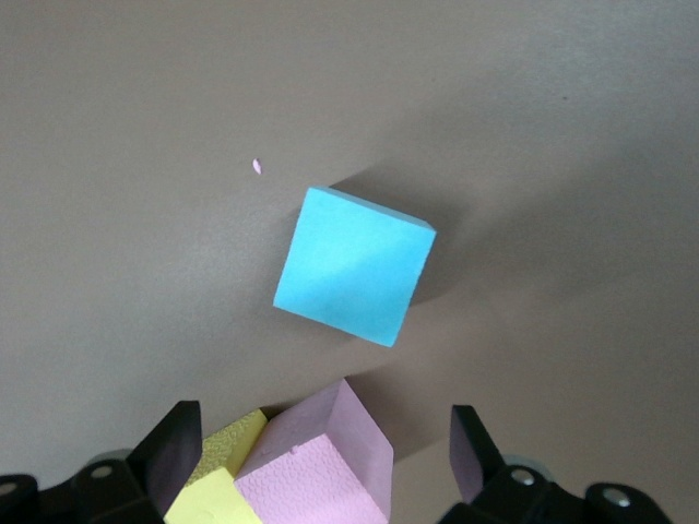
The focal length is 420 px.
Query: How far apart sideways are the gripper tips and the pink block located at <319, 466>, and in what direction?
Result: 0.7 cm to the left
Query: how far ahead of the gripper tips is the pink block located at <319, 466> along its axis
Result: 4.5 cm
Query: Is the light blue block located at <357, 251> higher or lower than the gripper's aim point in the wrist camera, and by what distance?
Result: 6.6 cm up
